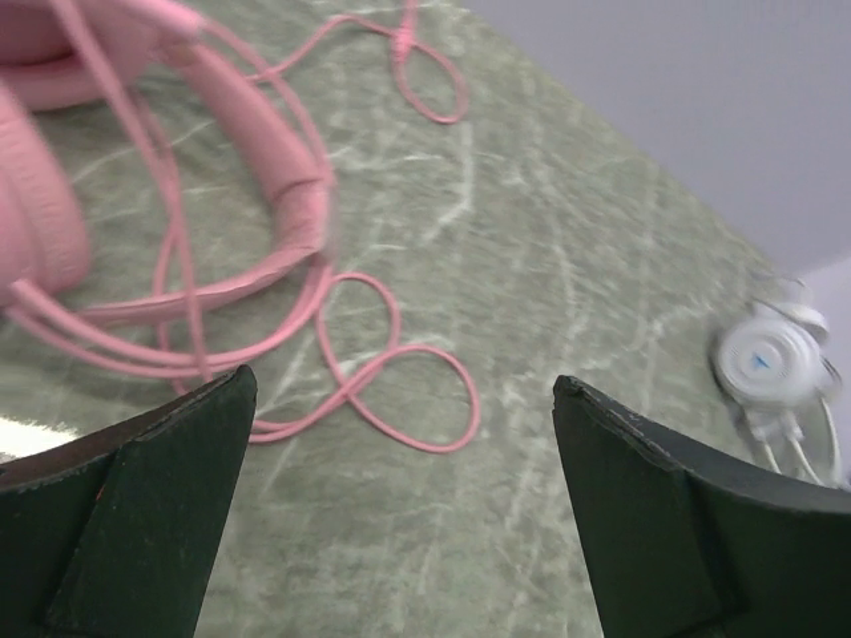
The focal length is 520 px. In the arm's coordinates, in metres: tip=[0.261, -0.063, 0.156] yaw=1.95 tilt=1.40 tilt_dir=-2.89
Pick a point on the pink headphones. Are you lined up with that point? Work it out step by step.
Pink headphones: at (51, 33)
Spot straight below the gripper: (234, 466)
Offset right in the image: about -0.127 m
Offset up in the image: about 0.156 m
Image right, in the arm's axes = (cos(yaw), sin(yaw)) = (cos(1.95), sin(1.95)) = (-0.370, 0.929)
Image up, in the arm's axes = (-sin(yaw), cos(yaw)) = (-0.929, -0.370)
Move = offset right * image right + offset up * image up = -0.127 * (-0.370, 0.929) + 0.156 * (-0.929, -0.370) = (-0.098, -0.176) m
Goal = tip + move = (0.261, -0.063) + (-0.098, -0.176) = (0.163, -0.239) m
Length of the move = sqrt((-0.098)^2 + (-0.176)^2) = 0.201 m
Lined up (within 0.02 m)? 0.201 >= 0.02, so no
